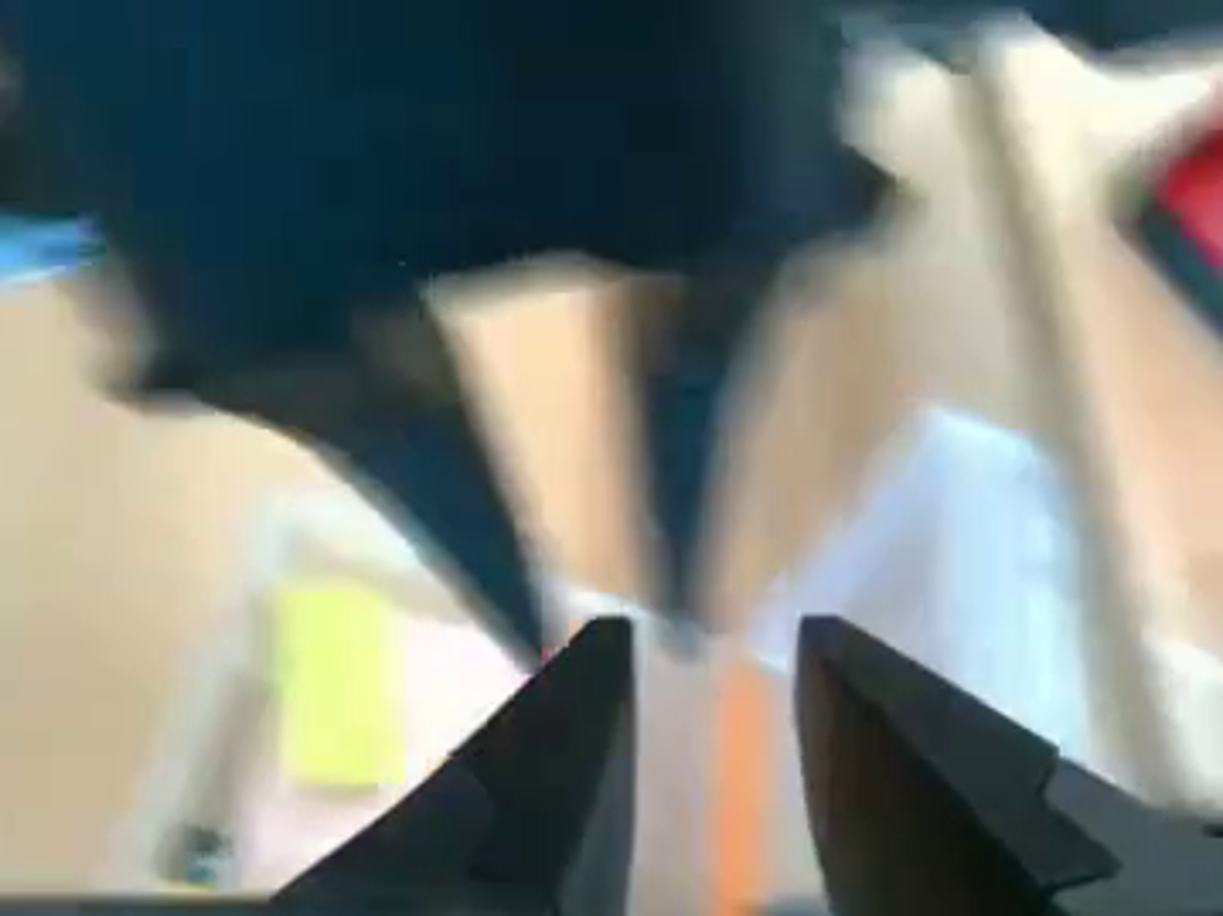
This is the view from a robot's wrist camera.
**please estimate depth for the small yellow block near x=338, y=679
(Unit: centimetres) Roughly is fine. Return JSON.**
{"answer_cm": 26}

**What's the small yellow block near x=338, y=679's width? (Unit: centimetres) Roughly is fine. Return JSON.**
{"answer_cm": 3}

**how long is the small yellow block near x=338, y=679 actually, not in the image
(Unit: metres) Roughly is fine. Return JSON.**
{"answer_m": 0.05}

